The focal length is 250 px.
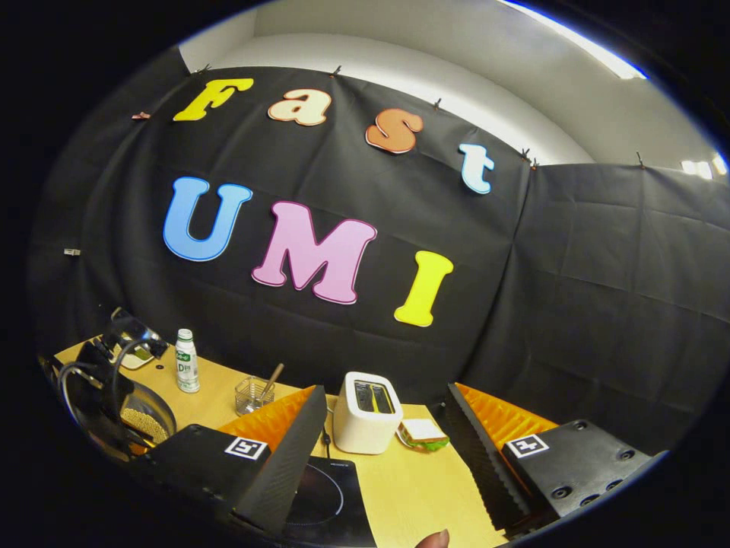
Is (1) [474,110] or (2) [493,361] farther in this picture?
(1) [474,110]

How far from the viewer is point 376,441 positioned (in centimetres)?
40.6

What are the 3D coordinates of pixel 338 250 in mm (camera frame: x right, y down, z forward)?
(-93, -93, 858)

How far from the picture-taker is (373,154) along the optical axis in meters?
0.883

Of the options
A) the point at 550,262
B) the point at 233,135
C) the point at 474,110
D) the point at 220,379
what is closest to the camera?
the point at 220,379

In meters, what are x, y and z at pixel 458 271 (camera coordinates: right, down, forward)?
(0.384, -0.014, 0.960)

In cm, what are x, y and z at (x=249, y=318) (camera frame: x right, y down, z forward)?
(-41.5, 17.6, 79.7)

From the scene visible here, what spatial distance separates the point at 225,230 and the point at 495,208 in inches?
46.06

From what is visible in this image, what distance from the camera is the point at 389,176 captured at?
2.948ft

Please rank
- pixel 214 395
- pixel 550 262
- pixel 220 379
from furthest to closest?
1. pixel 550 262
2. pixel 220 379
3. pixel 214 395

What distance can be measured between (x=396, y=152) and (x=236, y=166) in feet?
2.109

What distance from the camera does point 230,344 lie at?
777 mm

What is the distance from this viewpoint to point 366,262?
0.879 m

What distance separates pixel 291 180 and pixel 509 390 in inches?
50.23

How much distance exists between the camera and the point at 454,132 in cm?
97.8

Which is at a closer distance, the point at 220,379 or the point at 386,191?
the point at 220,379

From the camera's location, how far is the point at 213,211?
2.424 ft

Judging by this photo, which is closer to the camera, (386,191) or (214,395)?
(214,395)

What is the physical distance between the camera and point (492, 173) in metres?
1.029

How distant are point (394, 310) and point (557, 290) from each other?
2.328 ft

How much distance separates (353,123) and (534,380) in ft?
4.659

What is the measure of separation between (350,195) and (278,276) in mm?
420

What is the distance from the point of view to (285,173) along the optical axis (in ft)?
2.666
